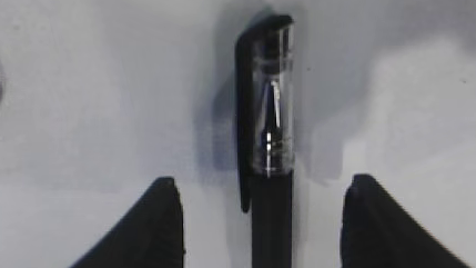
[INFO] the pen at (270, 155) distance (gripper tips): 0.4 inches
